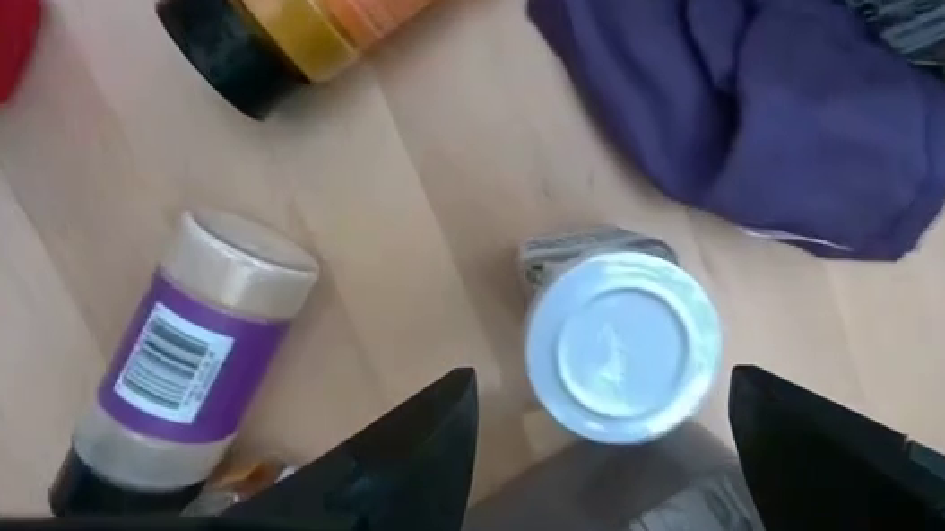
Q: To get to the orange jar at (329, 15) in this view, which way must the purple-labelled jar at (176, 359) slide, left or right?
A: right
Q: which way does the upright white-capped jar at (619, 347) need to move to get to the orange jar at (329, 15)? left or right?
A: left
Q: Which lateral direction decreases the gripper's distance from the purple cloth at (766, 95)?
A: right
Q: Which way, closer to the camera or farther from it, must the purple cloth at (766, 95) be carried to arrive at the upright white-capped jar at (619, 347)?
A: closer
